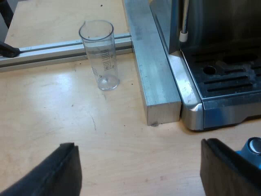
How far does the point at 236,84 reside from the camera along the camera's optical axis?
0.360 meters

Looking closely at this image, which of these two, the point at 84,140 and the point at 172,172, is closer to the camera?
the point at 172,172

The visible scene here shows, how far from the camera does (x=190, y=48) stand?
41.6cm

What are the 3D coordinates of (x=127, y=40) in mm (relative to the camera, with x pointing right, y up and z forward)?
(-13, 127, 492)

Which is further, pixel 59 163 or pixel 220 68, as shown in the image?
pixel 220 68

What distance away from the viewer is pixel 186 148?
36.4 cm

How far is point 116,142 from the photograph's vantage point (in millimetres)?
379

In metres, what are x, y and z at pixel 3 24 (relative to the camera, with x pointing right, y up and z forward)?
(-0.335, 0.205, 0.639)

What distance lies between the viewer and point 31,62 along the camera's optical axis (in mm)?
496

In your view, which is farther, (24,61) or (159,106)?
(24,61)

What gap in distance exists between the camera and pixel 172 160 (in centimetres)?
35.4

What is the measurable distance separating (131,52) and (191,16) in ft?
0.546

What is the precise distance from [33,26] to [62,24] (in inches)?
2.78

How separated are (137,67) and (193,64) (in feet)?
0.312

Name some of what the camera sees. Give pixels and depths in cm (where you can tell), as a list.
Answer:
- espresso machine [220, 61]: 39.3 cm
- measuring glass [101, 55]
- square aluminium bar [153, 77]: 38.8 cm
- blue tamper [252, 148]: 28.2 cm
- aluminium rail [49, 53]: 48.1 cm

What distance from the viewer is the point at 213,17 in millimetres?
383

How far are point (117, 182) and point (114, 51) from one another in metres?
0.202

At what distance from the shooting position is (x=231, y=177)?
3.41 inches
